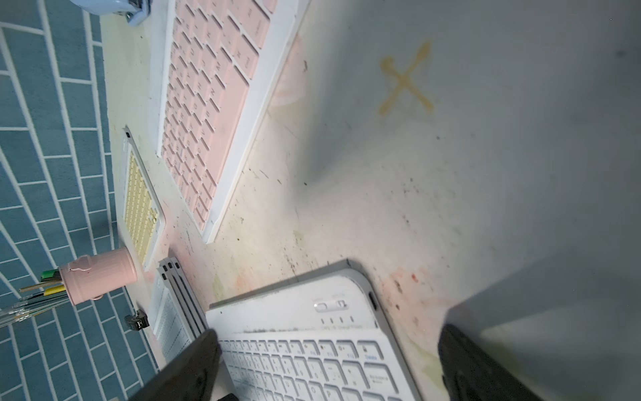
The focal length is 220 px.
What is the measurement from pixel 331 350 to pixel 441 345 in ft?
0.235

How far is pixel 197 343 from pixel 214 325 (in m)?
0.223

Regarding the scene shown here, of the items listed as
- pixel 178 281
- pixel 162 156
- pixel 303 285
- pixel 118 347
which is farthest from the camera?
pixel 118 347

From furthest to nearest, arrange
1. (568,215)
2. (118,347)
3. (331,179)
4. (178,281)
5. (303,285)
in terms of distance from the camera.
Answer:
(118,347)
(178,281)
(303,285)
(331,179)
(568,215)

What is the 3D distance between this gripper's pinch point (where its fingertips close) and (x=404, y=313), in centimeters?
4.0

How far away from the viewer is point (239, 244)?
7.67 inches

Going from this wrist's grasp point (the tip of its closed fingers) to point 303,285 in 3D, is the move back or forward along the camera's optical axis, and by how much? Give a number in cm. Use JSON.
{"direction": "forward", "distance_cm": 4.8}

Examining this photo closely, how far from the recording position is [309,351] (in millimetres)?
156

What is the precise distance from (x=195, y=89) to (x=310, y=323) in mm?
187

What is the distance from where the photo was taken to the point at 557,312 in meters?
0.073

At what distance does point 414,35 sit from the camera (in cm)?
8.0

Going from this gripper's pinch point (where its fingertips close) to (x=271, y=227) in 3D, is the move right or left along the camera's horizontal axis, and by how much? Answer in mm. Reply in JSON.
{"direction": "left", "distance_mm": 38}

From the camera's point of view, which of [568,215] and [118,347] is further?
[118,347]

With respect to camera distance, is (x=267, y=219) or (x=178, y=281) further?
(x=178, y=281)

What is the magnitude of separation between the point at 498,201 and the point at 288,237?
4.44 inches

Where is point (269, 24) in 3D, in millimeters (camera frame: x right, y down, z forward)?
(-28, -90, 118)

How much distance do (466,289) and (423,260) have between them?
0.058 feet

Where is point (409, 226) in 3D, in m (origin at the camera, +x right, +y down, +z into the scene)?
(0.037, 0.008, 0.097)

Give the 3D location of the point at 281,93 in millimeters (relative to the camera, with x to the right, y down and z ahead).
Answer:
(-23, -59, 126)

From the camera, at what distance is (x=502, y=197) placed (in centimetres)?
7.5

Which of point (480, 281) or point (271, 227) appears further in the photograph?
point (271, 227)

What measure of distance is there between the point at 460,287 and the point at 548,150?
5.2cm

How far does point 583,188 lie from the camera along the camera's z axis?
63 mm

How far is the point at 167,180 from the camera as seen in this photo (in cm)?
27.8

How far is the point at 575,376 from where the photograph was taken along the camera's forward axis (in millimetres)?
73

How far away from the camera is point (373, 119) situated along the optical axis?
9.6 cm

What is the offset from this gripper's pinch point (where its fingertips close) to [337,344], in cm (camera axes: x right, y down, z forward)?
(0.8, 2.6, 4.0)
